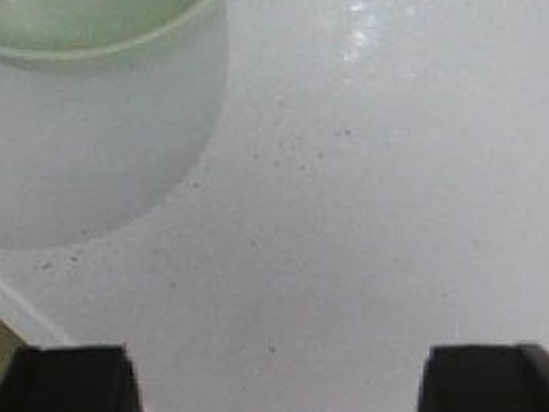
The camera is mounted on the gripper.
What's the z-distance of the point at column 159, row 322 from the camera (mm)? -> 347mm
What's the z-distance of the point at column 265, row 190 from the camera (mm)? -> 361mm
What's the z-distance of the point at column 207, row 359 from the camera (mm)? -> 345mm
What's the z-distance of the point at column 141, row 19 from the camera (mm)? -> 372mm
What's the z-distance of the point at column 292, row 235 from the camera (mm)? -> 357mm
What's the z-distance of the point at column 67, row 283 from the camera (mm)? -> 348mm
